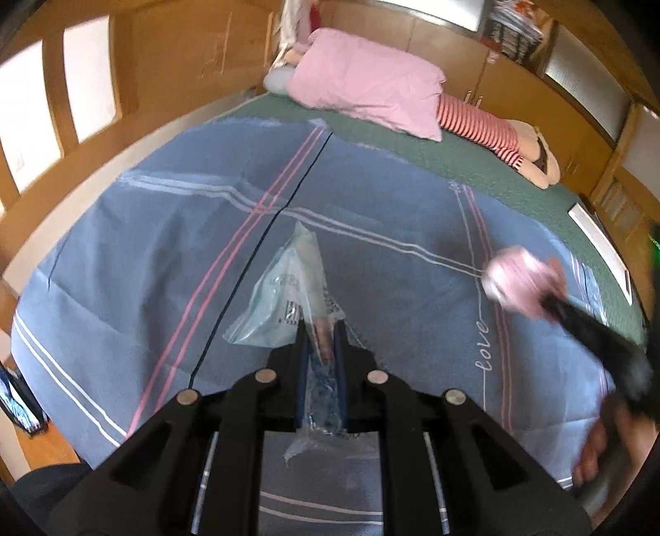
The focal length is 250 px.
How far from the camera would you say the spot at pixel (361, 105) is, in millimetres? 619 millimetres
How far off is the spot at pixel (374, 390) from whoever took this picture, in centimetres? 6.9 centimetres
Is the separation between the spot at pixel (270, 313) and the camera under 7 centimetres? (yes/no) no
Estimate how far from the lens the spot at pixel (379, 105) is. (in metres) 0.608 metres
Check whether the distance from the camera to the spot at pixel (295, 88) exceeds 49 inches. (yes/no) no
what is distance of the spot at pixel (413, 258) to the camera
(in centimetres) 31.3 centimetres
